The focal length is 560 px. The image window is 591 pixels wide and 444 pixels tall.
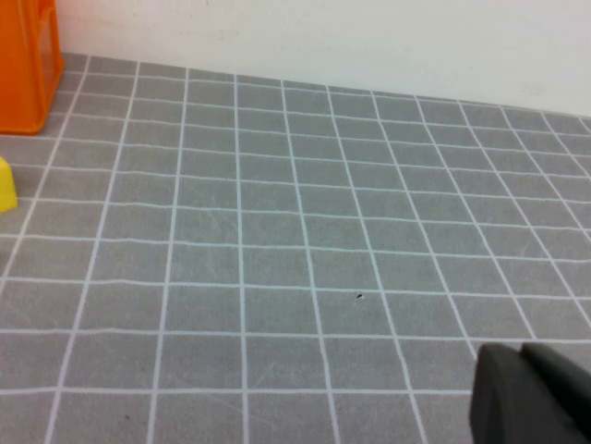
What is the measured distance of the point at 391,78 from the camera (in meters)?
0.620

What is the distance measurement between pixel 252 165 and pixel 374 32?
22.3cm

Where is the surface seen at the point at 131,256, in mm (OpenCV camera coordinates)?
(-108, 15, 375)

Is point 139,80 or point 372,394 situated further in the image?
point 139,80

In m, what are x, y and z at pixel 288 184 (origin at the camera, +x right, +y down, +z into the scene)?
(-0.004, -0.042, 0.463)

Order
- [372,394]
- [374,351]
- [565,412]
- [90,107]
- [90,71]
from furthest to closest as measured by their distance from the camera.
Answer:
[90,71] > [90,107] > [374,351] > [372,394] > [565,412]

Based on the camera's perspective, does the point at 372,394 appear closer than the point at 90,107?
Yes

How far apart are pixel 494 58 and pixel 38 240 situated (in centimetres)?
49.7

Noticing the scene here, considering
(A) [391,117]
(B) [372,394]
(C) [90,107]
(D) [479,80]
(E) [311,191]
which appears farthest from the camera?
(D) [479,80]

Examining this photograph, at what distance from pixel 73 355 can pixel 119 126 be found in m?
0.237

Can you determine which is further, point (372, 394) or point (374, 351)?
point (374, 351)

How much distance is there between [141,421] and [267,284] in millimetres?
122

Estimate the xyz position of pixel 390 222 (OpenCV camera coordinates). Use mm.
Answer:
(77, -10, 448)

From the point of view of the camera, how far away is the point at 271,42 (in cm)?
58.8

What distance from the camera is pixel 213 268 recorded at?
37.8cm

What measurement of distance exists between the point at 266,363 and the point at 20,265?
6.56 inches

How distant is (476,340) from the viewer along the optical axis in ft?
1.210

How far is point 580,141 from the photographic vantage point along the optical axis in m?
0.607

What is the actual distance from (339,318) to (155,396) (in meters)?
0.125

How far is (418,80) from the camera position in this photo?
624 millimetres

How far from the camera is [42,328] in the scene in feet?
1.059

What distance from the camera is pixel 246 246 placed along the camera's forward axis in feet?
1.311

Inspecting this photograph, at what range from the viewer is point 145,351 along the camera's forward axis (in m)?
0.322
